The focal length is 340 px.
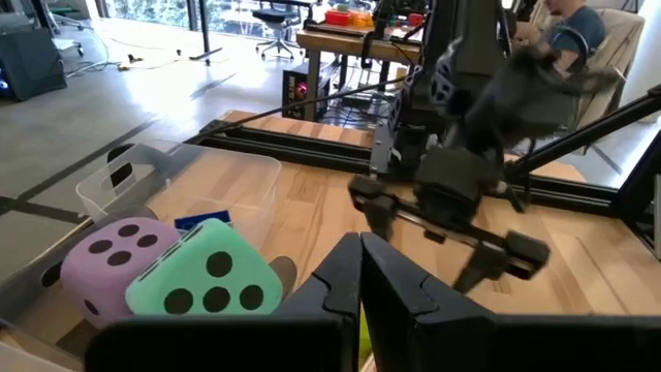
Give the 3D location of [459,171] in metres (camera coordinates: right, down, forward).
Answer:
(0.100, -0.014, 0.264)

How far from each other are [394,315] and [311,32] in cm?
189.6

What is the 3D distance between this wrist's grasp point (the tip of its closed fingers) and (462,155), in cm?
18.6

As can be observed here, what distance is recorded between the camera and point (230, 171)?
0.549m

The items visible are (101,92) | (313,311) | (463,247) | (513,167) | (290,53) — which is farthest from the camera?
(290,53)

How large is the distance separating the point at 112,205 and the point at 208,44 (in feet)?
13.771

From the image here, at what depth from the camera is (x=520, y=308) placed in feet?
1.221

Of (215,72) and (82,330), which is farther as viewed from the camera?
(215,72)

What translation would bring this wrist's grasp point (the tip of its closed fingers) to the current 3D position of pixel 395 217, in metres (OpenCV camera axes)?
(0.052, 0.009, 0.222)

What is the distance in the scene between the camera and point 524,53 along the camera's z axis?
0.276 metres

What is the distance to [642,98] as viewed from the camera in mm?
456

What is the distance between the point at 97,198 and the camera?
14.66 inches

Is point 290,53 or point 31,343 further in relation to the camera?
point 290,53

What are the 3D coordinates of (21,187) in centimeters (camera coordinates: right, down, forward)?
(-167.7, -0.9, 178.1)

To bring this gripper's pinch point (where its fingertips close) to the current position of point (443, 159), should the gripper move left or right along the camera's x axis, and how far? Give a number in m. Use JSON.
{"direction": "right", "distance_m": 0.079}

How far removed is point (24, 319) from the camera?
0.842ft

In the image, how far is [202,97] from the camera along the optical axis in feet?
9.909

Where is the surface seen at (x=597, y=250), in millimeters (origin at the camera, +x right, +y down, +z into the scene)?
(378, 88, 472)

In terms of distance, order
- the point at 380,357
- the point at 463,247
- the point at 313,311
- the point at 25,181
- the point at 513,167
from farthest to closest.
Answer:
the point at 25,181, the point at 513,167, the point at 463,247, the point at 380,357, the point at 313,311

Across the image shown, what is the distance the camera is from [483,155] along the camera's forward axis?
31.1cm

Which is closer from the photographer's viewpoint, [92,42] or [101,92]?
[101,92]

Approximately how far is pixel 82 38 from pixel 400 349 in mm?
5163

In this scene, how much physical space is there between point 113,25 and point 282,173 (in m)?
5.198

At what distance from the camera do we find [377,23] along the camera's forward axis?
1.704m

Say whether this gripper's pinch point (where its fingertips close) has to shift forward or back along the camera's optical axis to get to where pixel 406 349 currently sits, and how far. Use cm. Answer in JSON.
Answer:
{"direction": "back", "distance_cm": 4.8}

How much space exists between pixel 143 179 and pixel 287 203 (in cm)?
20.4

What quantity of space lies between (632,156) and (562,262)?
3.223 m
